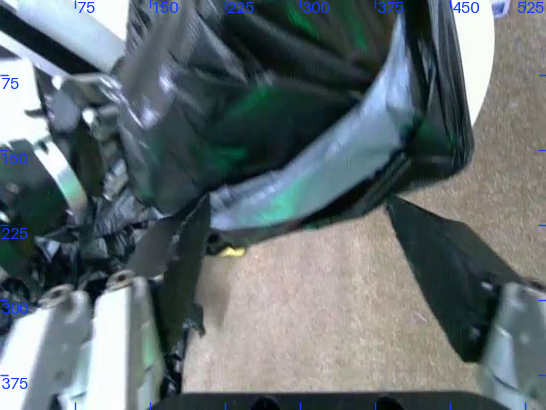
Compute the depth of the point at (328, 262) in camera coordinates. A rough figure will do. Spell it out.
four hundred sixty-four millimetres
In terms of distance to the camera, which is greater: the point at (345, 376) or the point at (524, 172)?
the point at (345, 376)
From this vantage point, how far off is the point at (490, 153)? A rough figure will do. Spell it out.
three hundred thirty-eight millimetres
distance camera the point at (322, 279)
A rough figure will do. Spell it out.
four hundred sixty-five millimetres
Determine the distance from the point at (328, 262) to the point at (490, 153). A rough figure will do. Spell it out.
two hundred forty-five millimetres
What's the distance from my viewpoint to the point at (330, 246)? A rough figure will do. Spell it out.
four hundred sixty-nine millimetres
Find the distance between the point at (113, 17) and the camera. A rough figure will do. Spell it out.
five hundred ninety-seven millimetres
